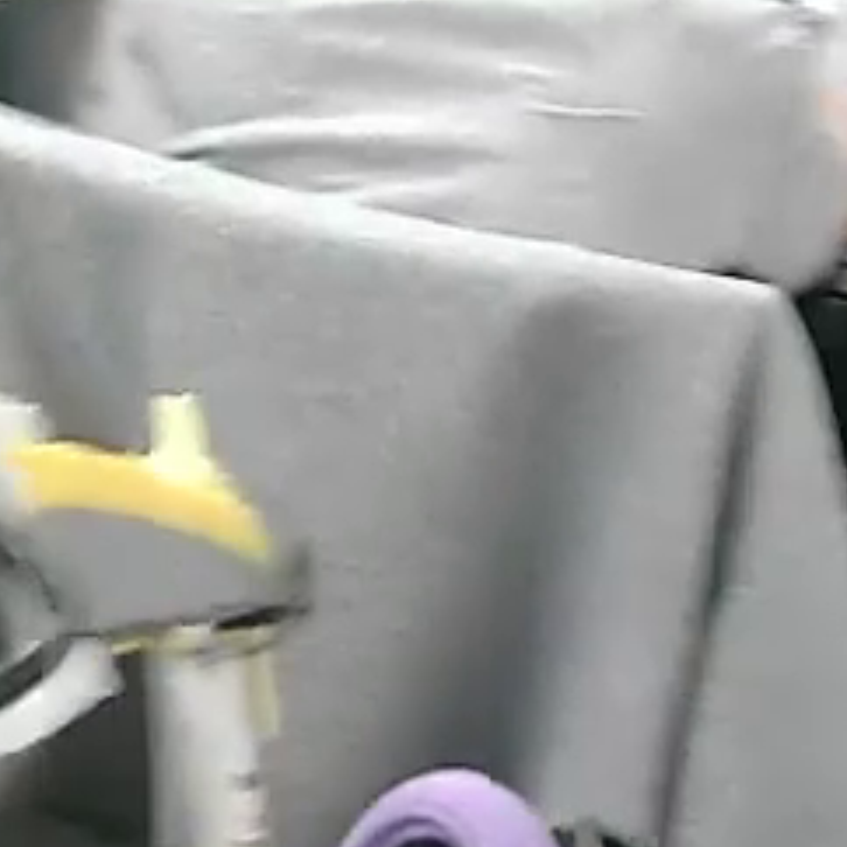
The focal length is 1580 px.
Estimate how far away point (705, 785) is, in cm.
71.6
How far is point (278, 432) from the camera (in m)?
0.683
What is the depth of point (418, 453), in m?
0.679
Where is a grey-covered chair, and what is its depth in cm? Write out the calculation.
Pixel: (414, 481)
Edge pixels: (276, 831), (425, 226)
Size in pixels = √((425 - 276)² + (831 - 226)²) = 623 px
True size ≈ 29.0 cm
Distance from the camera = focal length · true size / size in pixels = 1580 · 29.0 / 623 = 73.5 cm
